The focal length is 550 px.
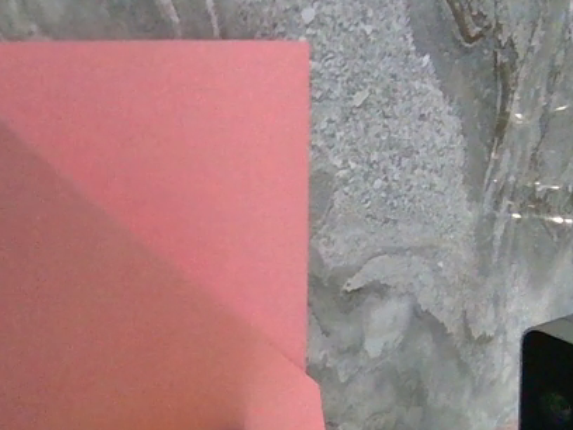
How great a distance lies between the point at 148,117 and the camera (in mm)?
67

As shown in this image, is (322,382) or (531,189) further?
(531,189)

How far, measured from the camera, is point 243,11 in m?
0.09

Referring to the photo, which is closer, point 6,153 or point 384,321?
point 6,153

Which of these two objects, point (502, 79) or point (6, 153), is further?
point (502, 79)

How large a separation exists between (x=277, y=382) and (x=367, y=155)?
0.171 feet

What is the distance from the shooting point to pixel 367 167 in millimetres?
121

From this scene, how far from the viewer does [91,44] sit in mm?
64

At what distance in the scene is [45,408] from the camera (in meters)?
0.06

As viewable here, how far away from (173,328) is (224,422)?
0.02m

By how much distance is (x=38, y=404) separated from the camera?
0.189ft

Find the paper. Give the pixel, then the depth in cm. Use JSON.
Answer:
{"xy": [104, 231], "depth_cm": 6.3}

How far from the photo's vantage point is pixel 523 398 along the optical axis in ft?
0.52

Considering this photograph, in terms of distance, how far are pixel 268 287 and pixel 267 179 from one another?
1.8 centimetres

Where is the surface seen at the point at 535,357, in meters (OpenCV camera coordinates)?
(0.067, 0.038, 0.151)

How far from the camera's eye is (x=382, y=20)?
117 mm

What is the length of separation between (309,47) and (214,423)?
6.5 cm

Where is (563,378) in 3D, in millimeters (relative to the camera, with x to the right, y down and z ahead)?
(70, 42, 143)
